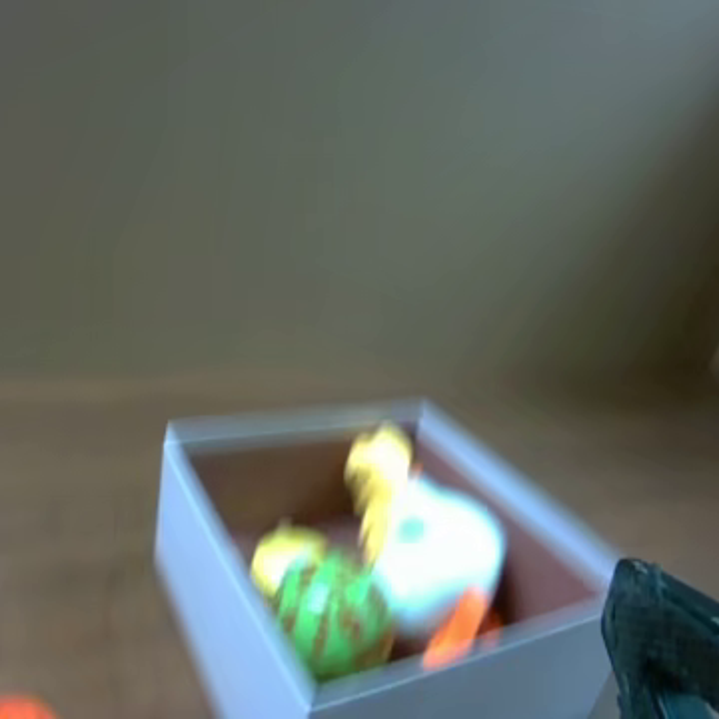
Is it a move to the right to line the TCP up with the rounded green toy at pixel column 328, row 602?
Yes.
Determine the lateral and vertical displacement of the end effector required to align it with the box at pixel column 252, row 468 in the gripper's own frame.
Left by 3 cm / down by 17 cm.
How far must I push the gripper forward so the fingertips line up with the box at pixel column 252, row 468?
Approx. 28 cm.
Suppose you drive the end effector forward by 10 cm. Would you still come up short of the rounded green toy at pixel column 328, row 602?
Yes.
